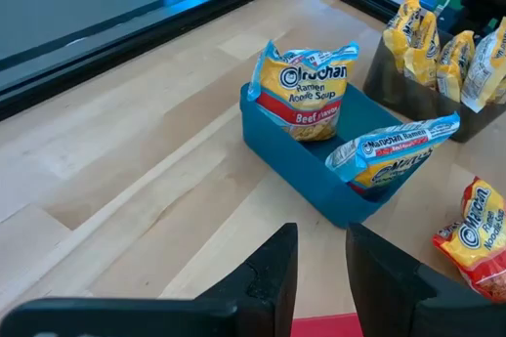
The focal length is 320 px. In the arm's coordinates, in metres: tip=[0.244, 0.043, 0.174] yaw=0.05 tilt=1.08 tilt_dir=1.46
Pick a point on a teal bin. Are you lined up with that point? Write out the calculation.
Teal bin: pixel (299, 156)
Spot straight below the gripper: below the image
Gap right in the image ≈ 0.031 m
Gap up in the image ≈ 0.160 m
Image right, in the arm's axes = (cos(yaw), sin(yaw)) = (cos(0.05), sin(0.05)) = (0.999, 0.050)
Image up, in the arm's axes = (-sin(yaw), cos(yaw)) = (-0.050, 0.999)
Move = gap right × image right + gap up × image up = 0.031 × (0.999, 0.050) + 0.160 × (-0.050, 0.999) = (0.023, 0.161) m
Target = tip + move = (0.244, 0.043) + (0.023, 0.161) = (0.267, 0.204) m
Length of the move = √(0.023² + 0.161²) = 0.163 m
Lined up (within 0.02 m)? 0.163 ≥ 0.02, so no
